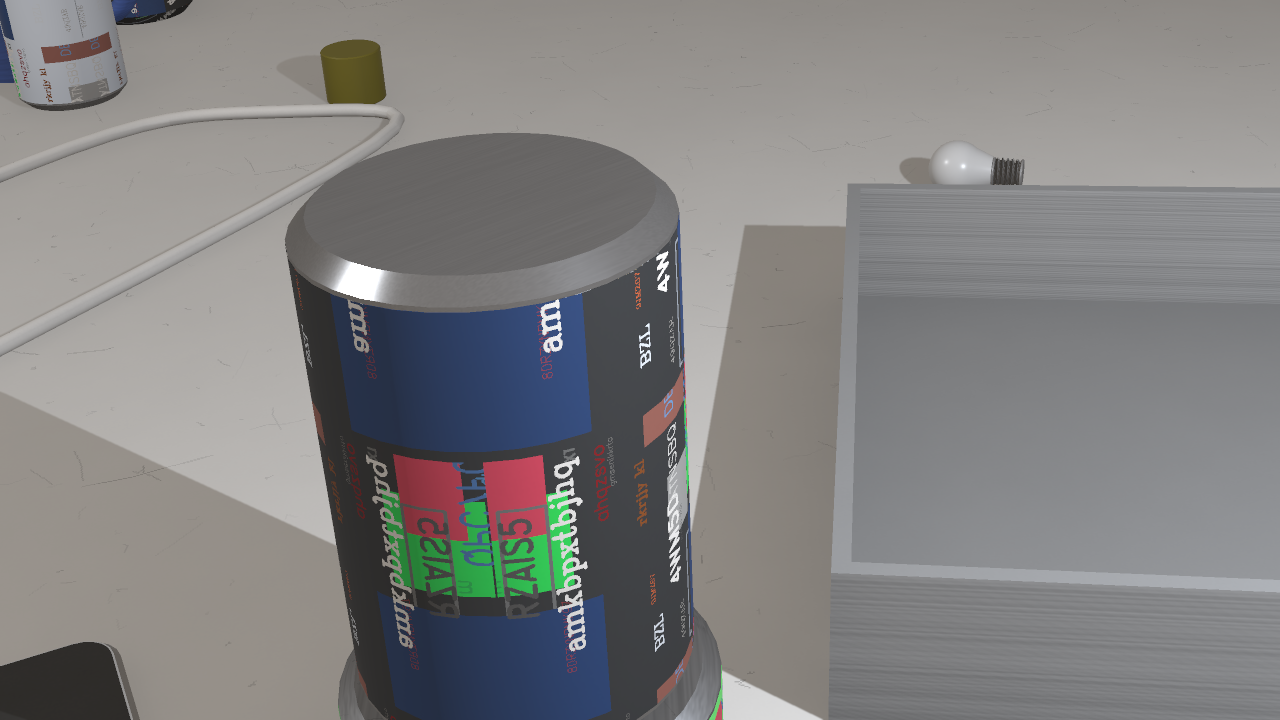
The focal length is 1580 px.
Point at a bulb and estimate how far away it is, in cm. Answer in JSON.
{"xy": [972, 166], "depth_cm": 62.7}
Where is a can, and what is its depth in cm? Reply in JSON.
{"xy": [502, 425], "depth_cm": 27.9}
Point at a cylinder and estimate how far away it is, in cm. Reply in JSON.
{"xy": [353, 72], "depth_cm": 75.5}
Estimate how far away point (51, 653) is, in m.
0.401
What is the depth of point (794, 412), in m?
0.502
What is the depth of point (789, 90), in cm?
75.9
